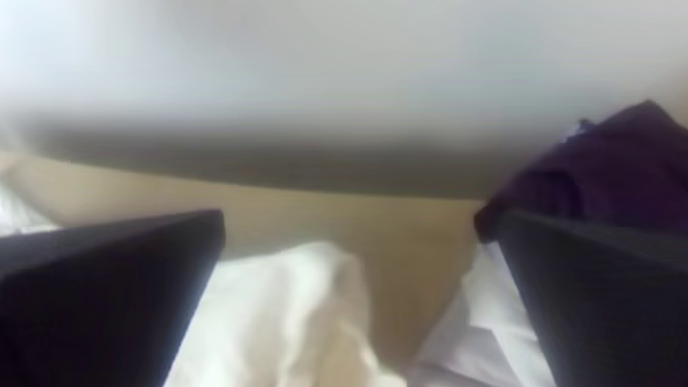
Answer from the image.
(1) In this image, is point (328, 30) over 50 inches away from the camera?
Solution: no
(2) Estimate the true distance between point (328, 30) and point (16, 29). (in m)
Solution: 0.615 metres
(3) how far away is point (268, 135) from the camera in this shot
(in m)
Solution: 0.660 metres
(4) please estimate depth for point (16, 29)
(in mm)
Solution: 634 millimetres
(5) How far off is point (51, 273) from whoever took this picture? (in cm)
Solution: 5.4 centimetres
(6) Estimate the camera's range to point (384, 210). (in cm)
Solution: 40.1 centimetres
